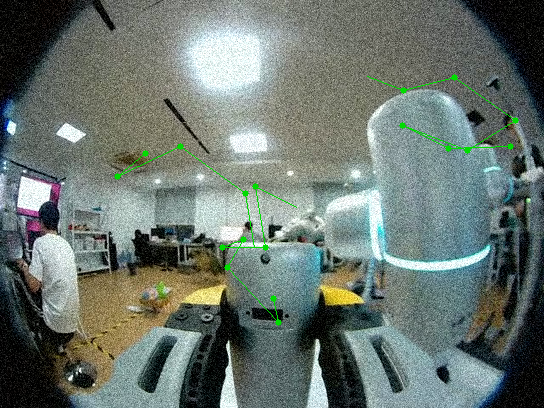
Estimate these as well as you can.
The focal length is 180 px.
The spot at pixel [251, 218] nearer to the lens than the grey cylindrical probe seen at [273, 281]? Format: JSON {"value": false}
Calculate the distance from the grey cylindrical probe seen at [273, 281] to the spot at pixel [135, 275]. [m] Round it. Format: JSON {"value_m": 4.5}
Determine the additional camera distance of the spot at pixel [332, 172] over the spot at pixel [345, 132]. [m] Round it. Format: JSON {"value_m": 1.7}
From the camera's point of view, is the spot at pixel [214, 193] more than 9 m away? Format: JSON {"value": false}
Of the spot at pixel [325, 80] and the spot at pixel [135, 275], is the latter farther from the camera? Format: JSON {"value": true}
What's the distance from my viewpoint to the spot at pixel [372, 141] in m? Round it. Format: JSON {"value_m": 0.1}
